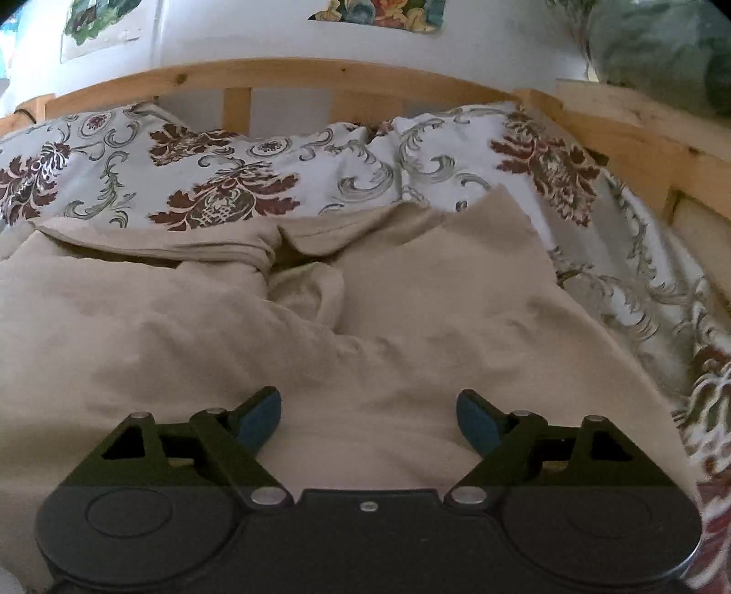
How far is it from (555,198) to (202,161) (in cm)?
44.7

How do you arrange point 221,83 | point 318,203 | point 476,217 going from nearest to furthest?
1. point 476,217
2. point 318,203
3. point 221,83

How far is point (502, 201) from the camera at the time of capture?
0.716 ft

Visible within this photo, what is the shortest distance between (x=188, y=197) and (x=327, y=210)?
0.538 ft

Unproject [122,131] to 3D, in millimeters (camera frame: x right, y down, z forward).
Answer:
(-407, -300, 387)

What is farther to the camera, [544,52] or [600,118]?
[544,52]

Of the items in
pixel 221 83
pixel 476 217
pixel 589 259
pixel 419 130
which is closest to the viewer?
pixel 476 217

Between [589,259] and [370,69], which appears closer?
[589,259]

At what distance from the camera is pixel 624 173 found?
317mm

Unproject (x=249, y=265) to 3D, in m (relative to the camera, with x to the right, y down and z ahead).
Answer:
(-0.074, -0.031, 0.199)

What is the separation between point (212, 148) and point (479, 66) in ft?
1.634

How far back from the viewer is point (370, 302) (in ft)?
0.675

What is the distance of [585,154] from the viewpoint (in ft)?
1.164

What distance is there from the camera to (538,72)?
0.490 m

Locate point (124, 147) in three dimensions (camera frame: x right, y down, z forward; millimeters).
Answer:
(-392, -267, 391)

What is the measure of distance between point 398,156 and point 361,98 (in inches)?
8.29

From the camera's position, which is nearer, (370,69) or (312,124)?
(370,69)

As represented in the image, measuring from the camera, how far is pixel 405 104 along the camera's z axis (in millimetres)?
486

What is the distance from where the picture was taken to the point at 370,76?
458 millimetres

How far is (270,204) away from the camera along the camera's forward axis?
31.1 cm

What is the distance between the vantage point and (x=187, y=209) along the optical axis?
311mm

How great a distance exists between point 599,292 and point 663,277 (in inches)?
3.44

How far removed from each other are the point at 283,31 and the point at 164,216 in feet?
1.427
